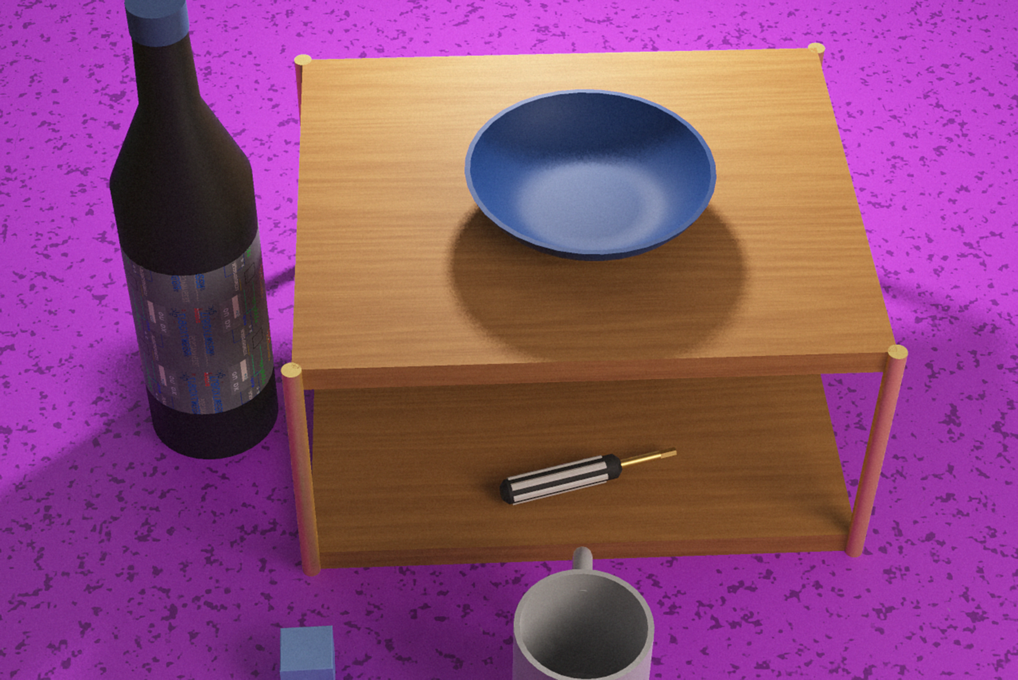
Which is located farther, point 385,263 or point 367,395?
point 367,395

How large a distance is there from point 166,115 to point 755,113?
34.2cm

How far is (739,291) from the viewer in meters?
1.003

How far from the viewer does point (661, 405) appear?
114.6cm

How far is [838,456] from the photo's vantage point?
3.672 ft

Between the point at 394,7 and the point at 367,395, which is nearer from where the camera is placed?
the point at 367,395

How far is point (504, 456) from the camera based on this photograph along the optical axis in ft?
3.662

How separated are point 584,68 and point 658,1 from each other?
1.127 feet

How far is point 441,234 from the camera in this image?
103.1 centimetres

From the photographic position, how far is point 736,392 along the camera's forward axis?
45.41 inches

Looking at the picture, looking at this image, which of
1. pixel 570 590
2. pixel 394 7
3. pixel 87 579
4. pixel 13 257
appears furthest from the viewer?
pixel 394 7

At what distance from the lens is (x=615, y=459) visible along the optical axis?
1.096 metres

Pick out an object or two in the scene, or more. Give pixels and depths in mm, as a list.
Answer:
- screwdriver (572, 476): 1089 mm
- block (307, 653): 1003 mm

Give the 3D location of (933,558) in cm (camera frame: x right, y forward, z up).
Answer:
(24.0, 108.6, -12.4)

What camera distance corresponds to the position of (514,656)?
0.950 meters

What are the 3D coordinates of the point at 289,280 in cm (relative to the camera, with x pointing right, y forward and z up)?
(-14.1, 123.8, 3.8)

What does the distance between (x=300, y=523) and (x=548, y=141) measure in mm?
251

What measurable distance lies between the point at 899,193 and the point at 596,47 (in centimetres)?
25.7
